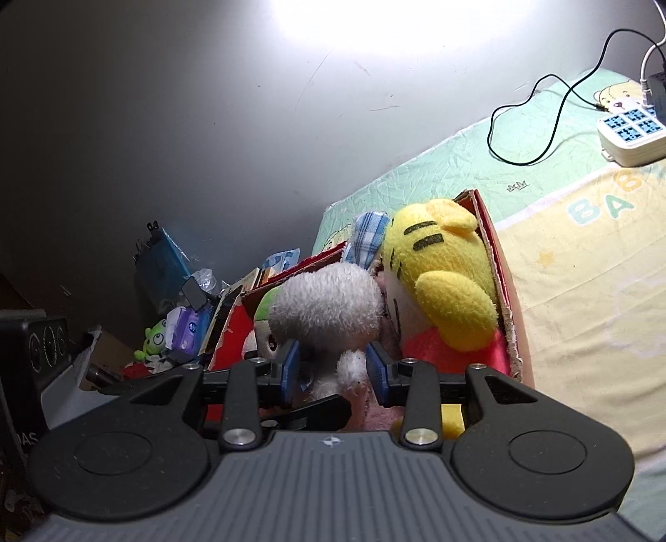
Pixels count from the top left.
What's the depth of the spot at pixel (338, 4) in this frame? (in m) 0.418 meters
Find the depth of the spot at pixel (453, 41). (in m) 0.435 meters
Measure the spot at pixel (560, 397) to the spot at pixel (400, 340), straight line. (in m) 0.149 meters
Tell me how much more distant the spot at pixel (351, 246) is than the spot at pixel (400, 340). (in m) 0.040 meters
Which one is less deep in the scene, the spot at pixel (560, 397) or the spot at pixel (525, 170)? the spot at pixel (560, 397)
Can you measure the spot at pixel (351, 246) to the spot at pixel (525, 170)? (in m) 0.325 meters
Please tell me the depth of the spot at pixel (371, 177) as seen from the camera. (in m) 0.666 meters
